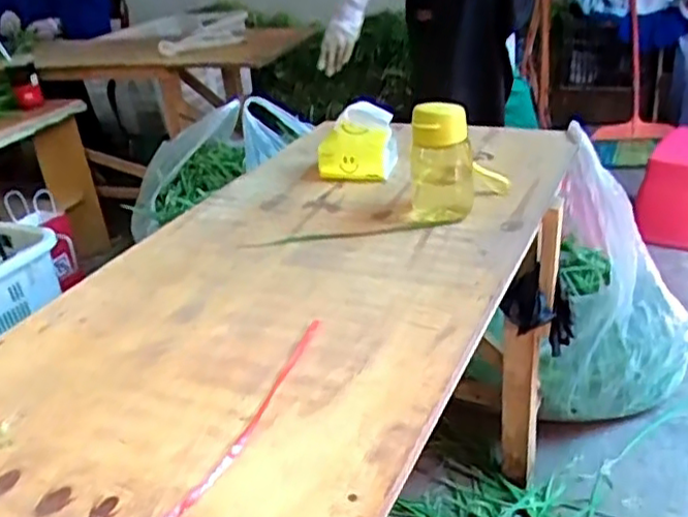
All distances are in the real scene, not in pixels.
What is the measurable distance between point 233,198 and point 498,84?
43.89 inches

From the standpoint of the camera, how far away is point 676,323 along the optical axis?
1.320 meters

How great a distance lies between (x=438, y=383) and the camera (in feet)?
1.880

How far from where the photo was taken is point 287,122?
60.23 inches

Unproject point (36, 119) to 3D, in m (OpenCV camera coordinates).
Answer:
(-0.938, -0.424, 2.121)

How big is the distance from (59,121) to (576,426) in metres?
1.730

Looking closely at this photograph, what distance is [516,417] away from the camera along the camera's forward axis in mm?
1175

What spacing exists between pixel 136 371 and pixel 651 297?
938mm

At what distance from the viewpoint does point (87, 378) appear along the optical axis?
63.8 centimetres

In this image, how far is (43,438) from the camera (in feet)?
1.843

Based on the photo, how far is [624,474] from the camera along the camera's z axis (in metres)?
1.230

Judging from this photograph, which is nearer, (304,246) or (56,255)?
(304,246)

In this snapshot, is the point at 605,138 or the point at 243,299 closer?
the point at 243,299

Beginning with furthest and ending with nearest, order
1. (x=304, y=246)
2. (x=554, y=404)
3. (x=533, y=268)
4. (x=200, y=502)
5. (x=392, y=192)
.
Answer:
(x=554, y=404) → (x=533, y=268) → (x=392, y=192) → (x=304, y=246) → (x=200, y=502)

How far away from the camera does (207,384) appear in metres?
0.598

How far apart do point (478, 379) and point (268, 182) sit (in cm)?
51.5

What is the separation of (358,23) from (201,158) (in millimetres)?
465

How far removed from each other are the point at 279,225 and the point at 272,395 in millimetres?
343

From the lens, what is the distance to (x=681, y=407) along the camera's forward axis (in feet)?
4.406

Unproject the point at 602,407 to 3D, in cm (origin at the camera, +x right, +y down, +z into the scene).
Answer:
(48.3, 27.9, 129.8)

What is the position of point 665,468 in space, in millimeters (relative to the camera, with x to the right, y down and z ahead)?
(571, 373, 1234)

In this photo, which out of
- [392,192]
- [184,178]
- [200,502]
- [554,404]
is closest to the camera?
[200,502]

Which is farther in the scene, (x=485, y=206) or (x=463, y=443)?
(x=463, y=443)
